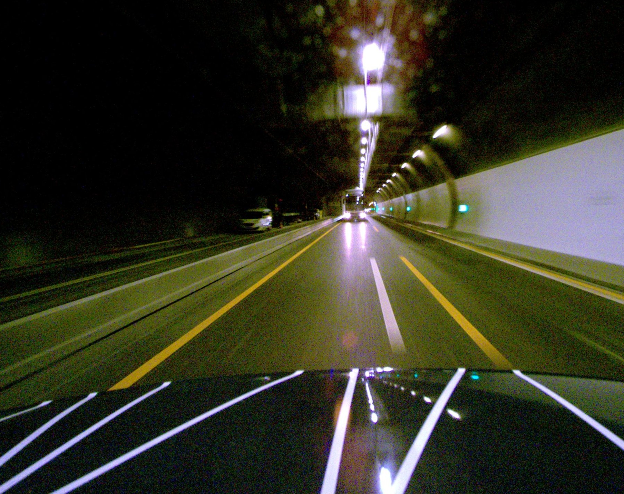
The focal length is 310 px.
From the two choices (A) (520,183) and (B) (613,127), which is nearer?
(B) (613,127)

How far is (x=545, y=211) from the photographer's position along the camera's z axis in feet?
29.7

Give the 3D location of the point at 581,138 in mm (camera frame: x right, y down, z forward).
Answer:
(6779, -2681, 6765)

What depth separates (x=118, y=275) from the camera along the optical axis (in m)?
9.93

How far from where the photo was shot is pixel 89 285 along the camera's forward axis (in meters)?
8.82

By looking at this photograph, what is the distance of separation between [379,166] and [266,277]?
2184cm

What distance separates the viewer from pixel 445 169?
713 inches

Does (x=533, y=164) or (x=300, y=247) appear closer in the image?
(x=533, y=164)

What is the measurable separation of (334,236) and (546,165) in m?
12.4

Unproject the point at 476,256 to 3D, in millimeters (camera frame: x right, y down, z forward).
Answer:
(5362, 321, 9600)

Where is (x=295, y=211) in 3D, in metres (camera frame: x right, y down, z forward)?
(-1.92, -4.72, 42.15)

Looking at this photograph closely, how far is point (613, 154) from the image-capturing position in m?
6.07

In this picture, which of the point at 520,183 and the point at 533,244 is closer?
the point at 533,244

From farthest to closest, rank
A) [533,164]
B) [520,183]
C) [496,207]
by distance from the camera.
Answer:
[496,207] > [520,183] > [533,164]

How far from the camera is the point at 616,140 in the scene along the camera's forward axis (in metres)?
5.83

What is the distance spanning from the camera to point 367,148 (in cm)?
2838

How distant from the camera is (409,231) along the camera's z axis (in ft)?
65.3

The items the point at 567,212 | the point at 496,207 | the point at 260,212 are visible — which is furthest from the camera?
the point at 260,212

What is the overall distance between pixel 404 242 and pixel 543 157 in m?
6.92

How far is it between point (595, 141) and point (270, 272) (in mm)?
8859

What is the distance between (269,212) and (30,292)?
18732 mm

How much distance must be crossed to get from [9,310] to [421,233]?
16.7m

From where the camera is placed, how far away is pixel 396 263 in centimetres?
925
